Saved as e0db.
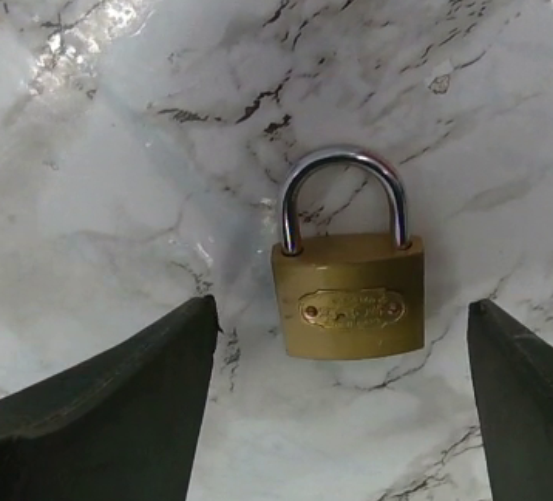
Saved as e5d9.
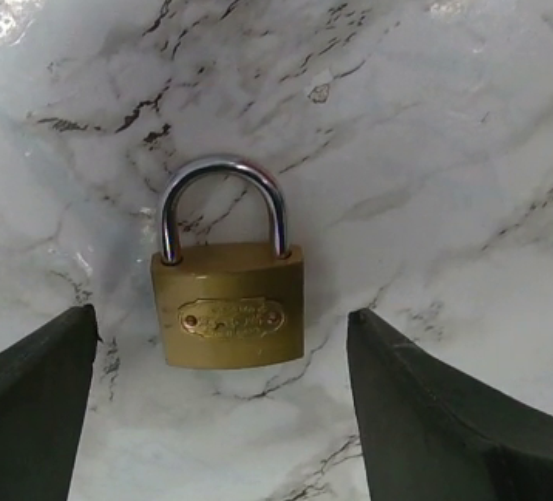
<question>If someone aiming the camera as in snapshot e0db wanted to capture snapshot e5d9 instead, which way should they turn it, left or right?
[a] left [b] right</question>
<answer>b</answer>
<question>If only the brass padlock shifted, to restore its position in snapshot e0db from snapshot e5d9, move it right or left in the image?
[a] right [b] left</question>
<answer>a</answer>
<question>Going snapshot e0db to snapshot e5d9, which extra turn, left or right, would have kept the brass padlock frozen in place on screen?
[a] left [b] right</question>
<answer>a</answer>
